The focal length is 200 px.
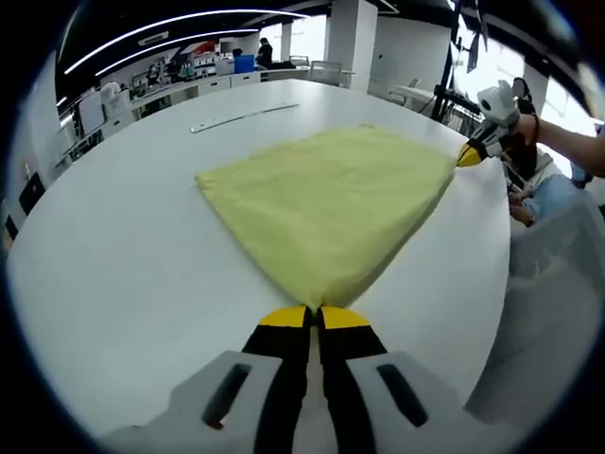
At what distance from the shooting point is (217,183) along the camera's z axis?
21.8 centimetres

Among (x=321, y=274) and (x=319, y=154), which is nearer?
(x=321, y=274)

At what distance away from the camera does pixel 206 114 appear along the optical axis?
445 millimetres

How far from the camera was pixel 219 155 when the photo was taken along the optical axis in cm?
27.6

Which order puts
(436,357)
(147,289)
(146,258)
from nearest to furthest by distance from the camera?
(436,357)
(147,289)
(146,258)

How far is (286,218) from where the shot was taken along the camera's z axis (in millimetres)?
174

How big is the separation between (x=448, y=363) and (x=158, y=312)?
230mm

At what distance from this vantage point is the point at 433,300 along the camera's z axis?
5.24 inches

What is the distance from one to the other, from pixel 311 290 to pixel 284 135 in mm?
286

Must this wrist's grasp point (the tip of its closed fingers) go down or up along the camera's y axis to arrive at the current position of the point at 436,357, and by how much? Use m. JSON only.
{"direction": "down", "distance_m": 0.048}

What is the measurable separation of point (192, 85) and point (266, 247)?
2.435 m

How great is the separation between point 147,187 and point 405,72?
5.122 meters

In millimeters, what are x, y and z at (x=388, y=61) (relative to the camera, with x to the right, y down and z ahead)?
(1833, -3803, 3285)

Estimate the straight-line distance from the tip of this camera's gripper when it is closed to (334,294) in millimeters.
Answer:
19

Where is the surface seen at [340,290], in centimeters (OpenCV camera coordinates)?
(2.1, 4.7, 13.3)

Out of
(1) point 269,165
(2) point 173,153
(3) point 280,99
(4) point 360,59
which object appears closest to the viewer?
(1) point 269,165

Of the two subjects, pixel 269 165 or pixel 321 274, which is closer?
pixel 321 274

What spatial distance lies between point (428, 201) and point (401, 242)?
86 mm

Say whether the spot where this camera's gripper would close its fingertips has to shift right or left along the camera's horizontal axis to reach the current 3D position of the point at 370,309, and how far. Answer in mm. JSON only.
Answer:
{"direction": "right", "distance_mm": 45}

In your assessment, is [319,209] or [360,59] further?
[360,59]

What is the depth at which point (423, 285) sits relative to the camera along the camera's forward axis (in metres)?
0.143

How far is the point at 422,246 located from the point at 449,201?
0.109 meters

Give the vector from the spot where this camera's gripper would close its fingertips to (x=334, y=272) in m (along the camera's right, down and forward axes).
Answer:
(0.019, -0.015, 0.014)

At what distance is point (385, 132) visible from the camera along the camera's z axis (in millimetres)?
360

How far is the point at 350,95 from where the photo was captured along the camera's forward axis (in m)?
0.663

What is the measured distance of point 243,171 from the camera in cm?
23.6

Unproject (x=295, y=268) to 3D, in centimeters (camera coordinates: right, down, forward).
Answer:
(-1.1, 3.2, 14.2)
